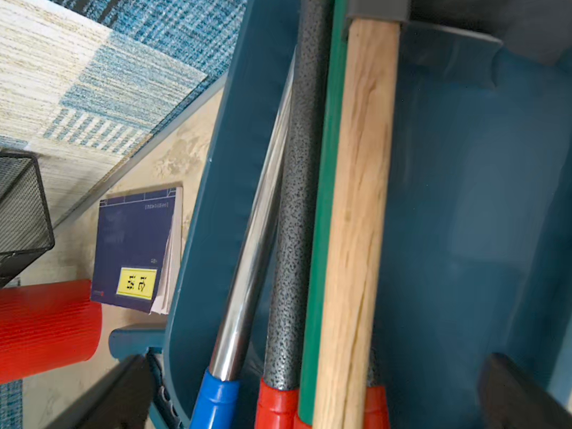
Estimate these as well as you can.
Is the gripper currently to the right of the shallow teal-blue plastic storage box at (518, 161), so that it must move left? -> no
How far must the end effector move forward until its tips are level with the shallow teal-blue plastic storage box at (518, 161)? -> around 14.2 centimeters
